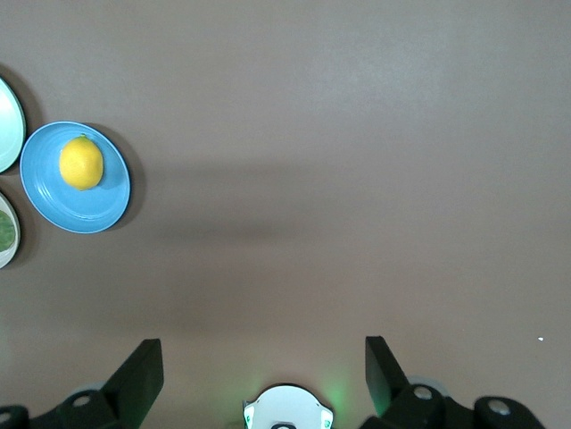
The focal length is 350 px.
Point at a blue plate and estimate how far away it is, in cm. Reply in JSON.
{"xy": [86, 212], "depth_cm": 62.7}
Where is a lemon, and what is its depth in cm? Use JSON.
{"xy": [80, 156], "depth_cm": 55.2}
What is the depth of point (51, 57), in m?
0.57
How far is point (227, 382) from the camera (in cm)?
73.1
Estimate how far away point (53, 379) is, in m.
0.77
